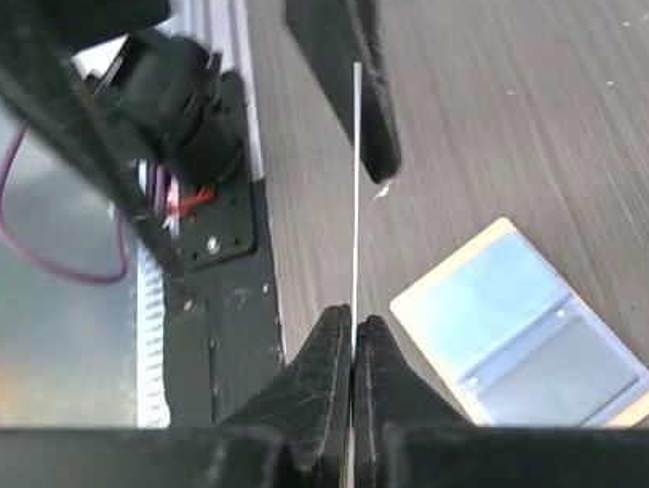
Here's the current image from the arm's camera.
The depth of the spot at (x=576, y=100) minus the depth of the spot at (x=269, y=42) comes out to -15.3 cm.
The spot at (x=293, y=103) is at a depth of 56.4 cm.
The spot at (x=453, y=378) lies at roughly 40.9 cm from the camera.
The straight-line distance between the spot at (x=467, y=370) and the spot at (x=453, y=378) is 1.1 cm.
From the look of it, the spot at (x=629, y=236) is 40.1 cm from the camera.
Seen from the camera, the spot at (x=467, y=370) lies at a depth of 40.8 cm.
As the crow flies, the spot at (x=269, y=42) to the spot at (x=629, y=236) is 37.9 cm.
